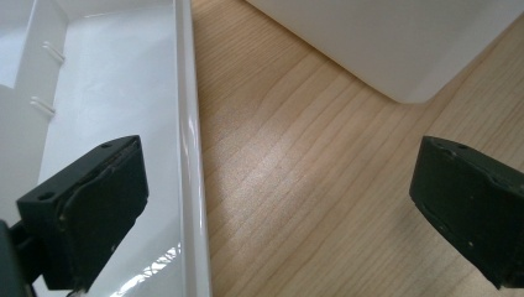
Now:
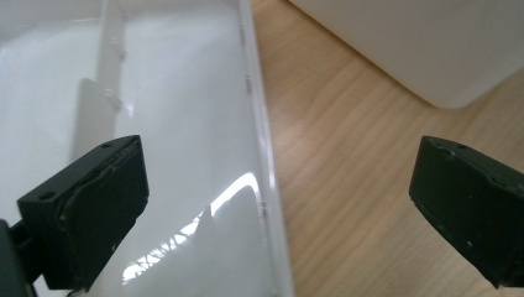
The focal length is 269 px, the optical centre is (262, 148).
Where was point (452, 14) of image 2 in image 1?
out of view
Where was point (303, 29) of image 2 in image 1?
[255, 24]
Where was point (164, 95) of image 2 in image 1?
[103, 102]
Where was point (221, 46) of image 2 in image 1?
[167, 47]
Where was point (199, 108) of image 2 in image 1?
[139, 114]
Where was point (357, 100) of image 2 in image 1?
[312, 98]
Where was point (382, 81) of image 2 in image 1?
[340, 75]
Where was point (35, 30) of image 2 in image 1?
out of view
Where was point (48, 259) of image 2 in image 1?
on the gripper
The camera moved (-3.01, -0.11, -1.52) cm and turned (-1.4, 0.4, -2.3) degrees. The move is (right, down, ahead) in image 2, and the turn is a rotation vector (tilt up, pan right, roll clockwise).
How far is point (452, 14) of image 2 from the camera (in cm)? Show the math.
Same point in image 1: out of view, so can't triangulate
Depth ≈ 11.3 cm
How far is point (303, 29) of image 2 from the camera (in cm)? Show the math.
Same point in image 1: (255, 24)
Lens distortion: small
With the camera's turn undone = (255, 24) rotated by (1.4, -0.4, 2.3) degrees = (258, 16)
Disparity in x = 258 − 303 = -45 px
Pixels from centre = 258 − 262 = -4 px
Depth = (focal length × move right − pixels from centre × move ahead) / disparity = (269 × (-3.01) − (-4) × (-1.52)) / (-45) = (-809.69 − 6.08) / (-45) = -815.77 / (-45) = 18.1 cm
